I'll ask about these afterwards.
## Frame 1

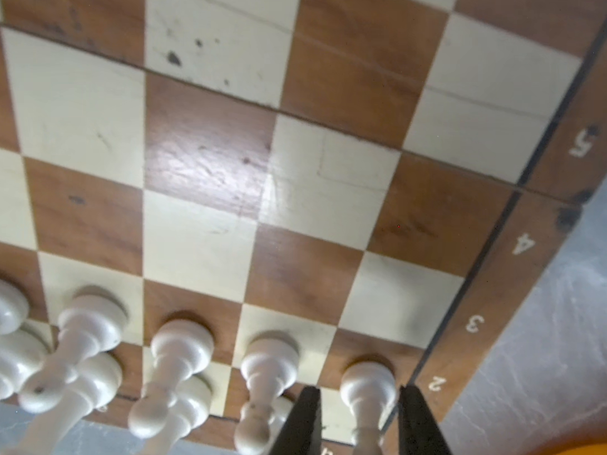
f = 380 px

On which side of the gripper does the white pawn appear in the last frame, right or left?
left
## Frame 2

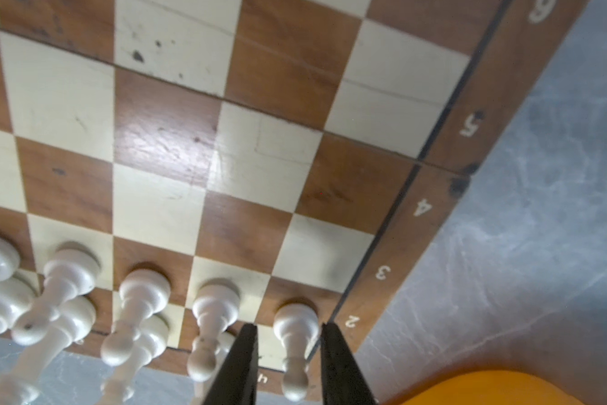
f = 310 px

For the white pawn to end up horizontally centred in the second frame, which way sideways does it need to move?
right
